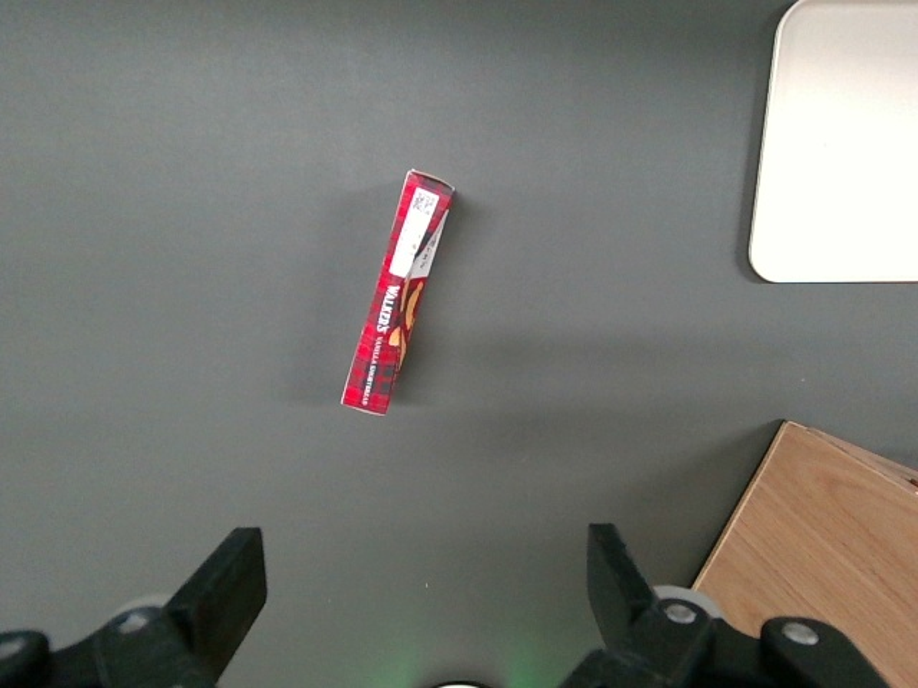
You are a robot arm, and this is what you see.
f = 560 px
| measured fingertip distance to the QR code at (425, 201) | 34 cm |
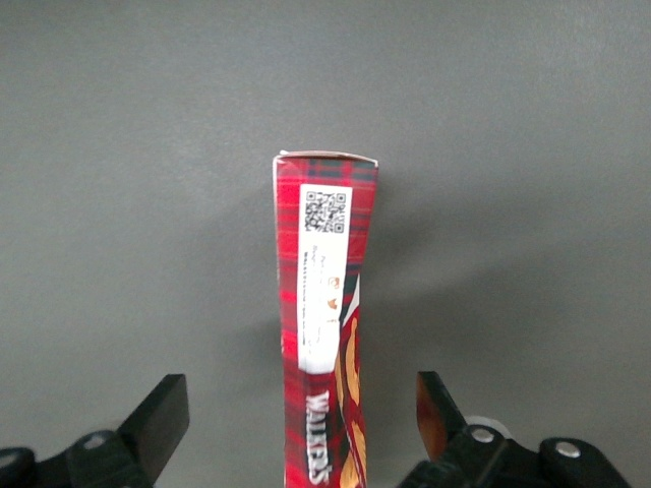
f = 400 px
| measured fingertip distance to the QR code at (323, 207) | 7 cm |
